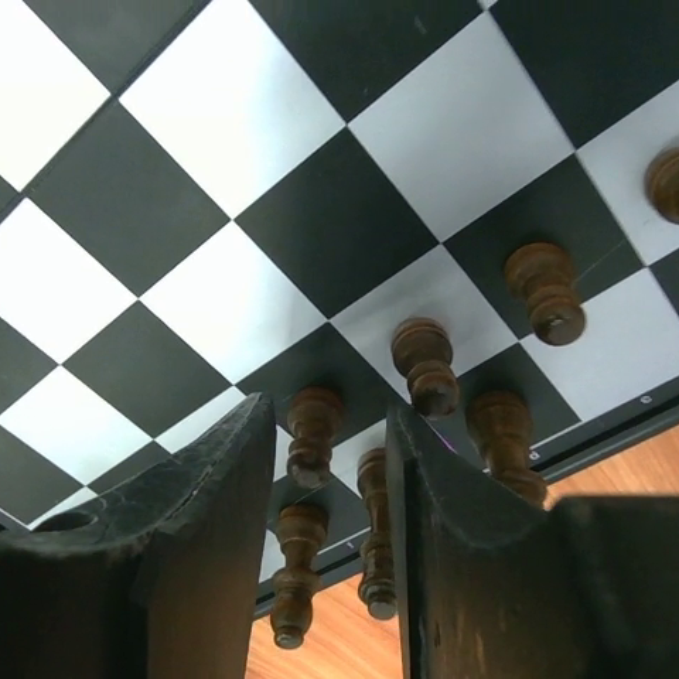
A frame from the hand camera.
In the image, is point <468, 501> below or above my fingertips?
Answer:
below
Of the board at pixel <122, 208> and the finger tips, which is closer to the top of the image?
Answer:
the board at pixel <122, 208>
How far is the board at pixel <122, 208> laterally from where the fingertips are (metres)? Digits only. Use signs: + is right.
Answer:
-0.049
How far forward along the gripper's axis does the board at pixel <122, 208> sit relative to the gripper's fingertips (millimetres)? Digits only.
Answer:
35
